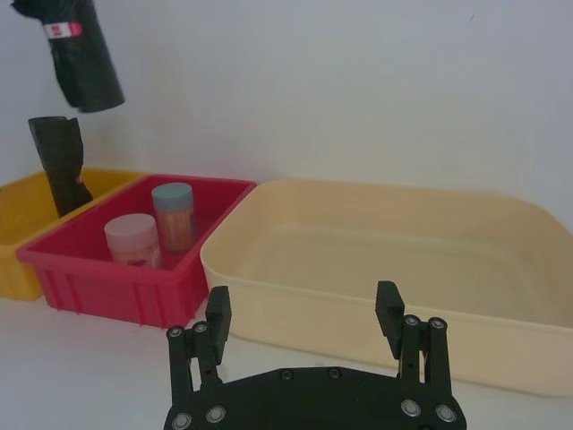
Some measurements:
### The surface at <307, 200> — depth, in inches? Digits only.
19.7

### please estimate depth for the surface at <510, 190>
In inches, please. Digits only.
17.8

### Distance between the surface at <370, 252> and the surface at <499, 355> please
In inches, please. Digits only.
8.3

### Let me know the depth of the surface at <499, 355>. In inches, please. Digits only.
10.7

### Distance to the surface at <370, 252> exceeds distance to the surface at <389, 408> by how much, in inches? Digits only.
14.5

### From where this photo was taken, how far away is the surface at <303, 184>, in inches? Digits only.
19.5

